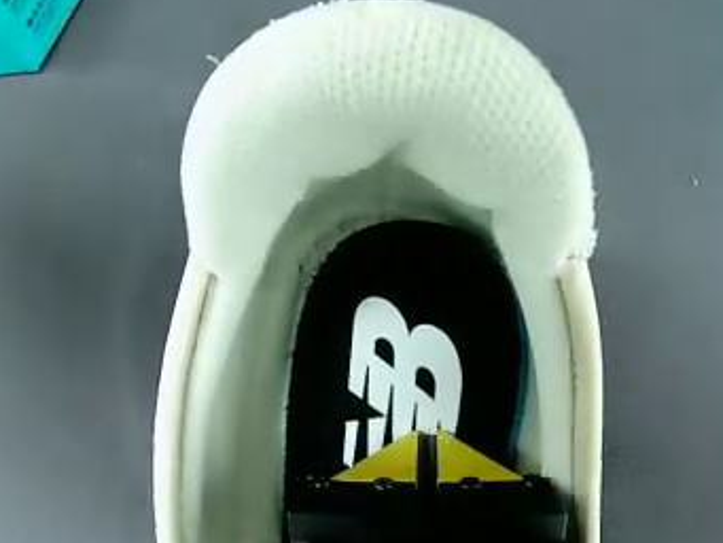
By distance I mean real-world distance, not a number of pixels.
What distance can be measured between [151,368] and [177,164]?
0.076m

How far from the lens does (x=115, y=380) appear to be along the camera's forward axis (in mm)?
151

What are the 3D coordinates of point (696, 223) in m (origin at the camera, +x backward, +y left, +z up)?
(-0.139, -0.131, 0.019)

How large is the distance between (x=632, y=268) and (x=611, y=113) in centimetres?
6.3

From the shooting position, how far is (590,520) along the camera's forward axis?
0.062 m

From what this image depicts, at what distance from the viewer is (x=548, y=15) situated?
0.154 m

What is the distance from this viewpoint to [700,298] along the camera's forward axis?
136mm

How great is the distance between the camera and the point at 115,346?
0.152 meters

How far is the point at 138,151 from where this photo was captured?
0.525 ft

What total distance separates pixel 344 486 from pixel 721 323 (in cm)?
15.8

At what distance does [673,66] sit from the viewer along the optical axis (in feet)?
0.485

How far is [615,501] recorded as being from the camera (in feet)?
0.428

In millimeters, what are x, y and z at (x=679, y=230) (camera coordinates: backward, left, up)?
(-140, -122, 16)

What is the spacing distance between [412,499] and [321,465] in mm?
48

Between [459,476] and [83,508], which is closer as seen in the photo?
[459,476]

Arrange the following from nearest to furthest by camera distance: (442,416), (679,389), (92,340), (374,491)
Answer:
1. (374,491)
2. (442,416)
3. (679,389)
4. (92,340)

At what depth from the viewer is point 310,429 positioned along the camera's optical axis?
11.4cm

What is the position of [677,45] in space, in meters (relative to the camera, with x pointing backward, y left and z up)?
(-0.149, -0.143, 0.108)

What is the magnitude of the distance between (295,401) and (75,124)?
16.1cm

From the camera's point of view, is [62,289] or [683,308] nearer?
[683,308]

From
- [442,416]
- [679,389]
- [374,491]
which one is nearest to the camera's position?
[374,491]

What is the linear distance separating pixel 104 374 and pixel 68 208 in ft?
0.231

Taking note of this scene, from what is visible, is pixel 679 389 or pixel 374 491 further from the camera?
pixel 679 389
